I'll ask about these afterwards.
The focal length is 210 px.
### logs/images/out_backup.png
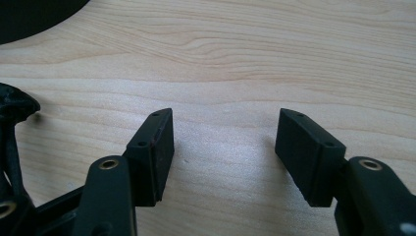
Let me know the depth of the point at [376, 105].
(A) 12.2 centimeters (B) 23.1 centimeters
A
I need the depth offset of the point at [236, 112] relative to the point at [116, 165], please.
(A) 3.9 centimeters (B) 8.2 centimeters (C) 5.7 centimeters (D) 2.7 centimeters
C
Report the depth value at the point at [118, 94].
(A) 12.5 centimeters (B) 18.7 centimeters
A
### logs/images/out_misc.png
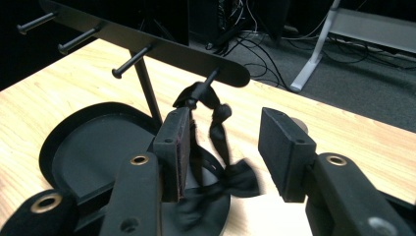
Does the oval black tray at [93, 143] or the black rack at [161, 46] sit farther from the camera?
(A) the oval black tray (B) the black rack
A
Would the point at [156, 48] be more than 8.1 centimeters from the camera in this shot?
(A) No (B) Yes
B
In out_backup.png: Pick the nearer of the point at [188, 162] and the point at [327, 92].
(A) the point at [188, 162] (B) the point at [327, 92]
A
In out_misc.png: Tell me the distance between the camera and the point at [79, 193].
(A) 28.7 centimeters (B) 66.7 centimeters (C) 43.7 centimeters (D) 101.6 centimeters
A
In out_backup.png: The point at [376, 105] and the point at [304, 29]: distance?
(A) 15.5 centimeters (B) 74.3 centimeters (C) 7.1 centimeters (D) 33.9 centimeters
C
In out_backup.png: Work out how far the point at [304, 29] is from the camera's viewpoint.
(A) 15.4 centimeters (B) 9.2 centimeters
A
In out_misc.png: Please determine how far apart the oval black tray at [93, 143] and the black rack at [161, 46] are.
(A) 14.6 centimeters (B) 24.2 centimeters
B
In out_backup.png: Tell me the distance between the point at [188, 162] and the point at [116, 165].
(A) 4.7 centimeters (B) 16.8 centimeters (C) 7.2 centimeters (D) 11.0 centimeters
A
